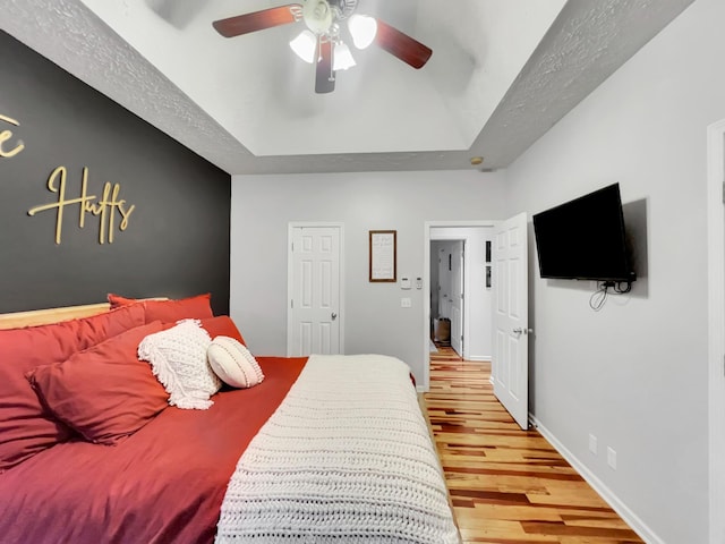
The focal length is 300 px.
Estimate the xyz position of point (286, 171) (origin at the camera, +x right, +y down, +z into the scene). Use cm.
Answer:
(-88, -115, 345)

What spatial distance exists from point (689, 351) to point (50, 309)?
127 inches

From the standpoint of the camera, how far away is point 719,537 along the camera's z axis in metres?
1.23

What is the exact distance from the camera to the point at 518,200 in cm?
306

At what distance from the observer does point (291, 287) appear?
355 cm

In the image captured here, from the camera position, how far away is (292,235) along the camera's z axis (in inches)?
140

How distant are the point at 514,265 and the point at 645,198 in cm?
130

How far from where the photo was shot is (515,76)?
1763 millimetres

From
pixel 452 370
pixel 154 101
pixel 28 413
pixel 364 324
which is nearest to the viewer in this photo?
pixel 28 413

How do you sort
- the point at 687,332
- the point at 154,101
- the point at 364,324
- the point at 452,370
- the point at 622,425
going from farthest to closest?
1. the point at 452,370
2. the point at 364,324
3. the point at 154,101
4. the point at 622,425
5. the point at 687,332

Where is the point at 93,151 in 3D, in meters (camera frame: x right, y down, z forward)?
(-1.71, -0.77, 1.91)

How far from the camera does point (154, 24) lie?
1.61m

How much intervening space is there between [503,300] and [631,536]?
1.86 m

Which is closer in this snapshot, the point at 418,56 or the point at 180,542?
the point at 180,542

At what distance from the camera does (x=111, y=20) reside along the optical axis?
1.42 metres

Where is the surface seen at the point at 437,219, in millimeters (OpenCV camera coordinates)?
(860, -602, 3424)

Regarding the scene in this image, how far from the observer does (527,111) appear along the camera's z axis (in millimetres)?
2176

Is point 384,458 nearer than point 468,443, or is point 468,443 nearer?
point 384,458

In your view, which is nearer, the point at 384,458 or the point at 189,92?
the point at 384,458

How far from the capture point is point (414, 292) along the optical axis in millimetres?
3457

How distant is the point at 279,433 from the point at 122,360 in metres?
0.79

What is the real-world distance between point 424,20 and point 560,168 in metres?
1.48

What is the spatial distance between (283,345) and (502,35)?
3.37 m
